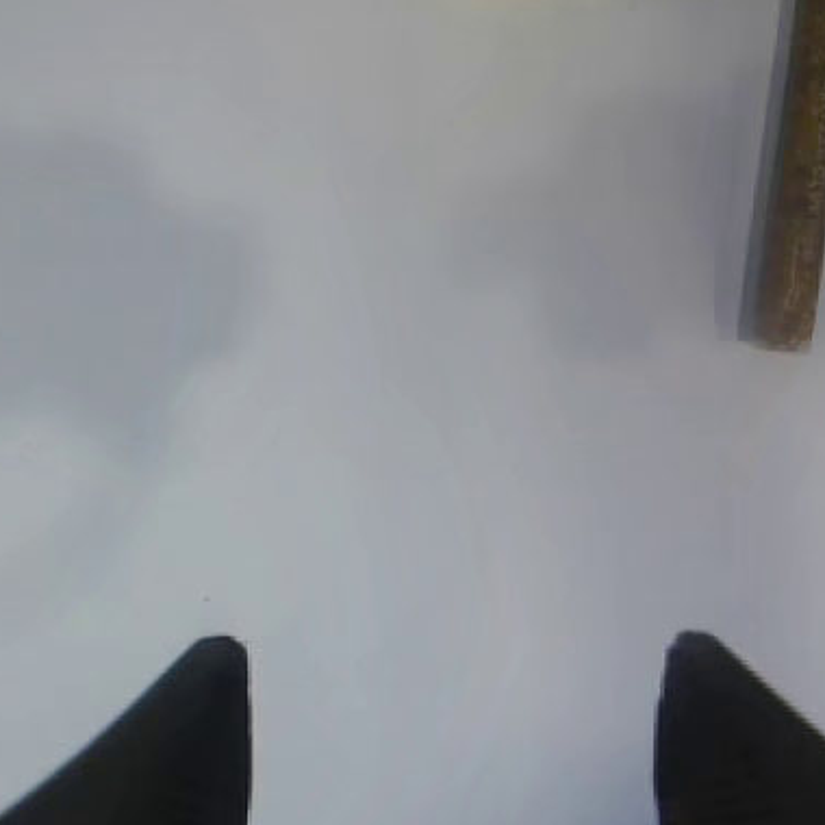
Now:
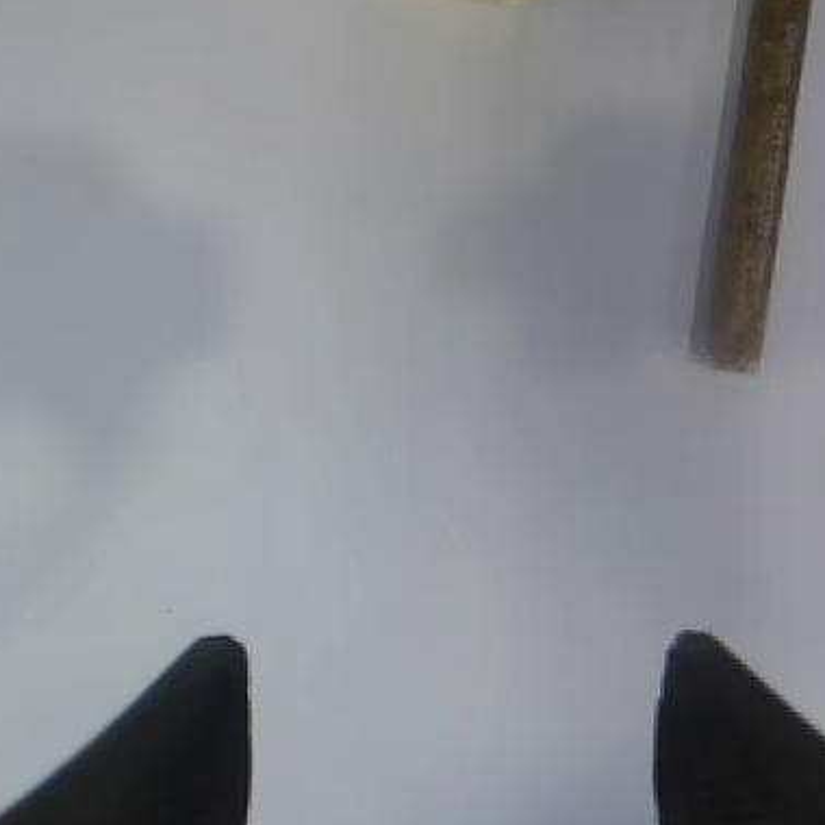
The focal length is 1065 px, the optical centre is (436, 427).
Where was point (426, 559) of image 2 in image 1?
[471, 542]
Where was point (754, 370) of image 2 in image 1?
[805, 350]
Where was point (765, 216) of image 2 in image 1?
[815, 192]
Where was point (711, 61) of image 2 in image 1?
[758, 35]
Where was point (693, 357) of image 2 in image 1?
[740, 337]
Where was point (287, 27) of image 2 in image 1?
[330, 7]
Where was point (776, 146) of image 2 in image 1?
out of view
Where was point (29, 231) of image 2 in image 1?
[75, 216]
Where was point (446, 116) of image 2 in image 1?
[489, 95]
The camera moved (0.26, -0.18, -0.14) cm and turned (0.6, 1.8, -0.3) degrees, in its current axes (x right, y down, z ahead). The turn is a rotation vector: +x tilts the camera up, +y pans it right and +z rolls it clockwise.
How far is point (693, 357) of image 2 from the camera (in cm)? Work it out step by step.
Match in image 1: (740, 337)
Lens distortion: small
Without the rotation = (740, 337) rotated by (-0.6, -1.8, 0.3) degrees = (704, 350)
Disparity in x = 704 - 693 = 11 px
Pixels from centre = 704 - 436 = 268 px
Depth = (focal length * move right - pixels from centre * move ahead) / disparity = (1065 * 0.26 - 268 * (-0.14)) / 11 = (276.9 - (-37.52)) / 11 = 314.42 / 11 = 28.6 cm
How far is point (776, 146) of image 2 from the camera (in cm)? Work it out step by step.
Match in image 1: out of view, so can't triangulate
Depth by eye ≈ 27.3 cm
